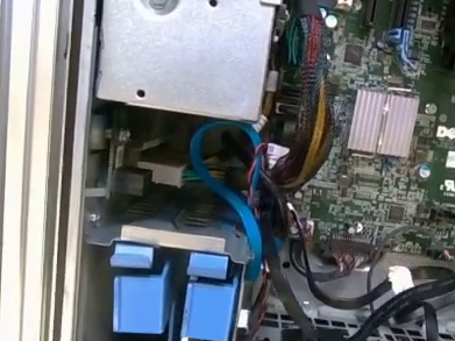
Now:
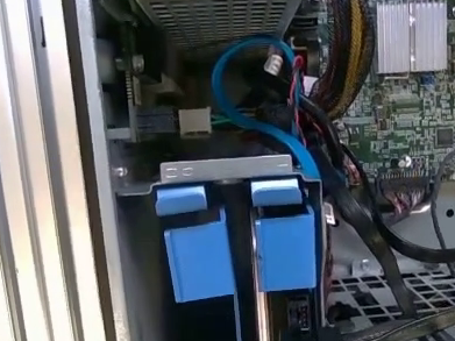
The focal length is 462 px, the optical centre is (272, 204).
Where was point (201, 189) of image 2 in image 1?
[150, 251]
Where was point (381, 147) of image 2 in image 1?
[338, 210]
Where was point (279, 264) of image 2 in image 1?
[201, 319]
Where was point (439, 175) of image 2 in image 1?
[383, 245]
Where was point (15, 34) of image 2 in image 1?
[41, 43]
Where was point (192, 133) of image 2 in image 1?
[163, 184]
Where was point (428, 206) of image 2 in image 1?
[368, 270]
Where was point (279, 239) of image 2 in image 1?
[205, 300]
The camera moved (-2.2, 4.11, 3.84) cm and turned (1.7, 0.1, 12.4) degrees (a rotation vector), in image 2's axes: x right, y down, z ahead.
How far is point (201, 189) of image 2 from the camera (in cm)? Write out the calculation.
Same point in image 1: (150, 251)
Lens distortion: small
Corrected for the turn = (150, 251) rotated by (-1.7, -0.1, -12.4) degrees = (163, 290)
Disparity in y = 290 - 189 = 101 px
Pixels from centre = 290 - 204 = 86 px
Depth = (focal length * move down - pixels from centre * move ahead) / disparity = (462 * 4.11 - 86 * 3.84) / 101 = (1898.82 - 330.24) / 101 = 1568.58 / 101 = 15.5 cm
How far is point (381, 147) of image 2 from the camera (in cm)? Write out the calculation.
Same point in image 1: (338, 210)
Lens distortion: small
Corrected for the turn = (338, 210) rotated by (-1.7, -0.1, -12.4) degrees = (338, 209)
Disparity in y = 209 - 147 = 62 px
Pixels from centre = 209 - 204 = 5 px
Depth = (focal length * move down - pixels from centre * move ahead) / disparity = (462 * 4.11 - 5 * 3.84) / 62 = (1898.82 - 19.2) / 62 = 1879.62 / 62 = 30.3 cm
